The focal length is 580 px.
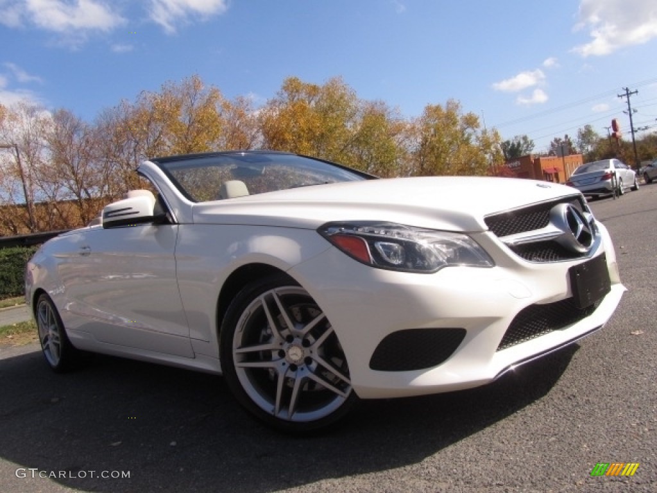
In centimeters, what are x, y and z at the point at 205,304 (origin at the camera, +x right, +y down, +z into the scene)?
(-66, 31, 314)

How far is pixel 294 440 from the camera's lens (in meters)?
2.90

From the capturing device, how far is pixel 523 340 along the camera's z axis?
265cm

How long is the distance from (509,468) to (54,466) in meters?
2.24

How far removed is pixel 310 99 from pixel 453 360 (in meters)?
42.1

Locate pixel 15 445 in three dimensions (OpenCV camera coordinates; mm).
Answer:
(-1817, 1155, 3391)

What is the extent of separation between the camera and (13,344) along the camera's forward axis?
7.29m

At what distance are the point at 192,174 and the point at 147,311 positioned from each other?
0.92m

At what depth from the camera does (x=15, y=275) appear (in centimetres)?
1697

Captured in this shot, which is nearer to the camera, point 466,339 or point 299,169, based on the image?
point 466,339

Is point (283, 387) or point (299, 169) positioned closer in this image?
point (283, 387)

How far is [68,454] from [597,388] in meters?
2.78

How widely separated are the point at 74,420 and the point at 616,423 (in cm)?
310

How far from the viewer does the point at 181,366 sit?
11.3 feet

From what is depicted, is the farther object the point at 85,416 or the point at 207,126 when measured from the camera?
the point at 207,126

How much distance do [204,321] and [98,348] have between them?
1580mm

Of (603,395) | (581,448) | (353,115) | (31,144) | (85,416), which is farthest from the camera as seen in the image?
(353,115)

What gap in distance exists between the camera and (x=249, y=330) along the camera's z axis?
9.82ft

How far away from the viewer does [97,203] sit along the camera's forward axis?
29641mm

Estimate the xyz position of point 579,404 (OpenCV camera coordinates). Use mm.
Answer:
(1207, 757, 2811)

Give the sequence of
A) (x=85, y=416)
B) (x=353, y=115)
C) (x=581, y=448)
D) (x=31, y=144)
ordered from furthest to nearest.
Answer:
(x=353, y=115)
(x=31, y=144)
(x=85, y=416)
(x=581, y=448)

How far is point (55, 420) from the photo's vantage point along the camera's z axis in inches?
148

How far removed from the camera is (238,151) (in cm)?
447
